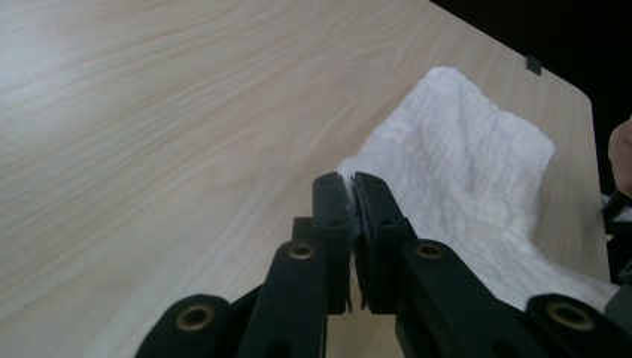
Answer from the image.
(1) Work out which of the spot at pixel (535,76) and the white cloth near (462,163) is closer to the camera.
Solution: white cloth near (462,163)
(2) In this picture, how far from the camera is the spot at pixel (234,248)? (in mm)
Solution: 163
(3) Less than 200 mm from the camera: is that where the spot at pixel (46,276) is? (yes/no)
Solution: yes
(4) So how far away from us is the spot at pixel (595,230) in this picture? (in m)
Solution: 0.26
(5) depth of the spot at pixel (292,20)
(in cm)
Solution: 32
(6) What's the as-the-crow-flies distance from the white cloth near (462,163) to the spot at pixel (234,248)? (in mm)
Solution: 161
